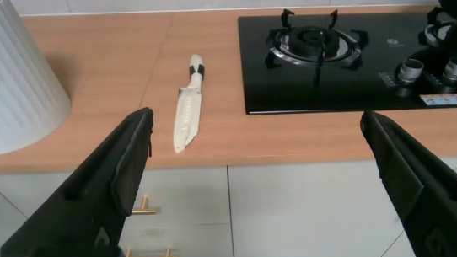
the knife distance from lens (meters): 0.471
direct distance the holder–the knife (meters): 0.247
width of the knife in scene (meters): 0.042
